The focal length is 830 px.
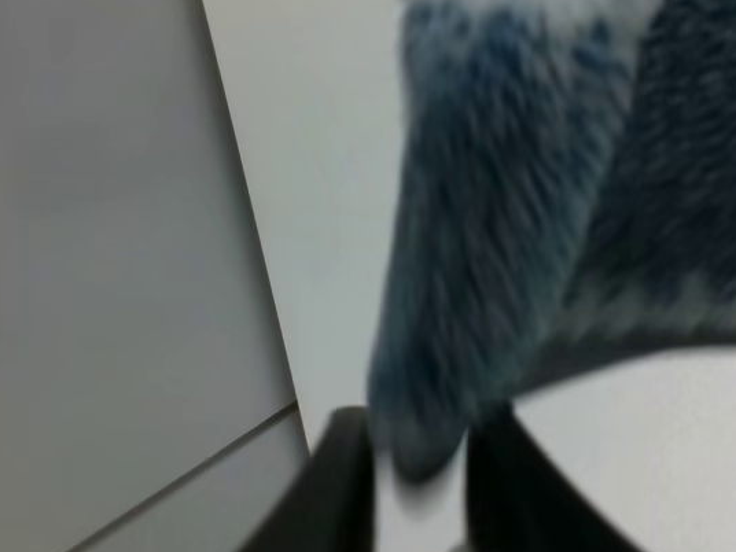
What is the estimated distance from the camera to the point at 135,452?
284 millimetres

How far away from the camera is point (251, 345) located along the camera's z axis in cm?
31.8

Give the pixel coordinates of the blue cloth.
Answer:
[490, 234]

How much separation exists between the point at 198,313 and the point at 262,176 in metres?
0.054

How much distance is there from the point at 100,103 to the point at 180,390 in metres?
0.101

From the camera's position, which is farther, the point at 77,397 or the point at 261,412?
the point at 261,412

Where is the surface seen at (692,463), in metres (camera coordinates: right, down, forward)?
(0.089, 0.051, 0.230)

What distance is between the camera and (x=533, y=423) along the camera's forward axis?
0.260 meters

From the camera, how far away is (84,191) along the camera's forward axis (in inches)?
10.46

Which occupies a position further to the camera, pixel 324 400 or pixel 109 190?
pixel 324 400

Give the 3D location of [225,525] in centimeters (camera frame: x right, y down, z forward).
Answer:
(-5.3, 9.3, 31.6)

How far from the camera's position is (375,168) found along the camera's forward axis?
259 millimetres

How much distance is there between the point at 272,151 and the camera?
0.933 ft

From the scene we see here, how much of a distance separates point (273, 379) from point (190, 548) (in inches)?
2.64

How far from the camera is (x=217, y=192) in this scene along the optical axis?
0.991 ft

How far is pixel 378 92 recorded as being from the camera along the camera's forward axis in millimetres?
247
